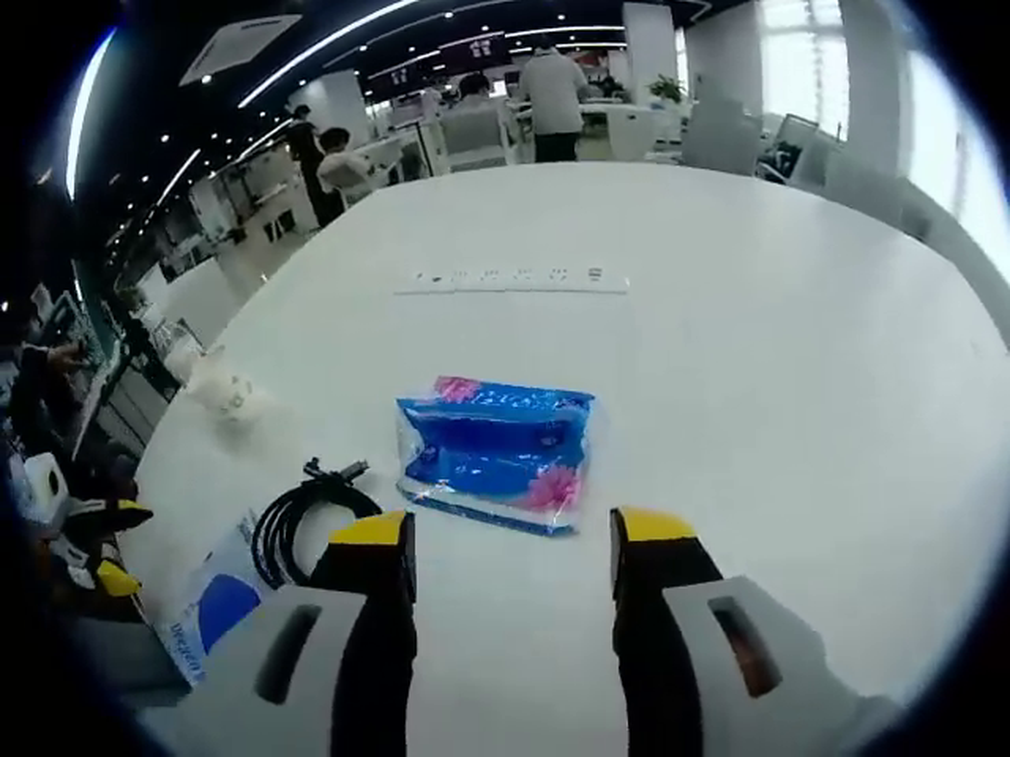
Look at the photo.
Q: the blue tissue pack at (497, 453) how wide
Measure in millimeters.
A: 92 millimeters
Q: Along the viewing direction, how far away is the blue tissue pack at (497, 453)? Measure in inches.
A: 8.2 inches
